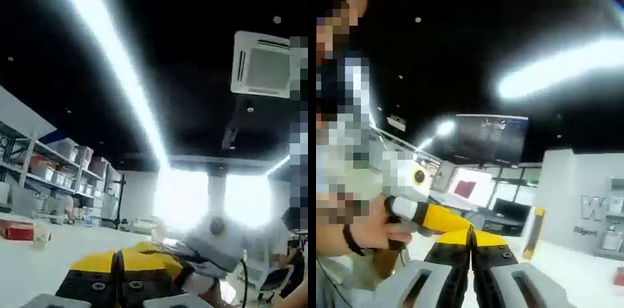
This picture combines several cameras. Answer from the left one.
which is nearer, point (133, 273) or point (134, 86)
Point (133, 273).
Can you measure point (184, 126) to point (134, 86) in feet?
Approximately 5.0 feet.
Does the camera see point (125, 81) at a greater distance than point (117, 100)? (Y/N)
N.
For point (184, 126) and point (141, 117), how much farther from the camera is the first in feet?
Approximately 1.5 feet.
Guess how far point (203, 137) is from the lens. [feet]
Approximately 12.7 feet.
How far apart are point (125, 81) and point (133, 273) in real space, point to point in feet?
Approximately 8.1 feet.
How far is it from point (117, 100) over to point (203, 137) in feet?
Approximately 6.5 feet.
